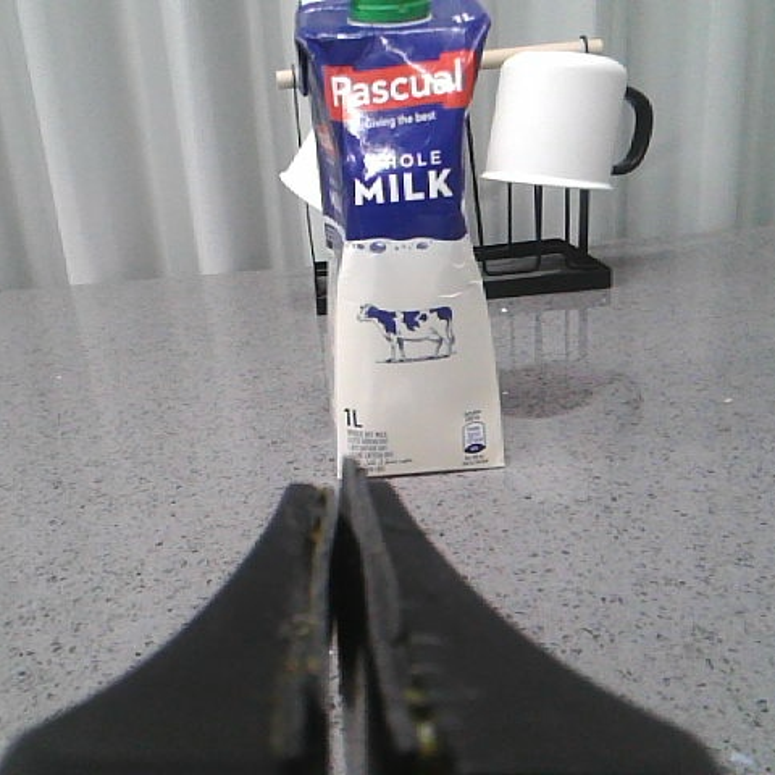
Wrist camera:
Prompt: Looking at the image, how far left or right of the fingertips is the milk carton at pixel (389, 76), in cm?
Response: right: 2.3

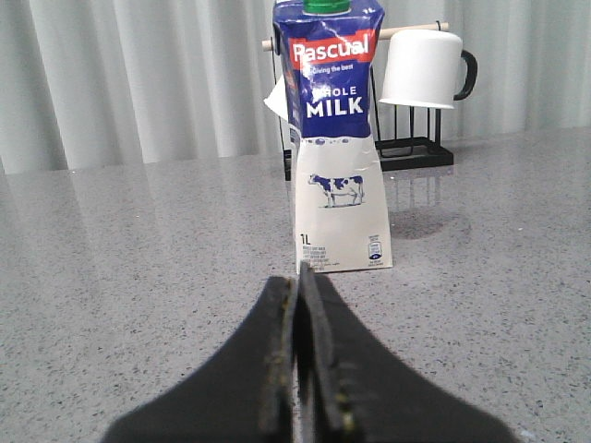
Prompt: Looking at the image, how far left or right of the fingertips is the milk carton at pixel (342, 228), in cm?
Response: right: 3.7

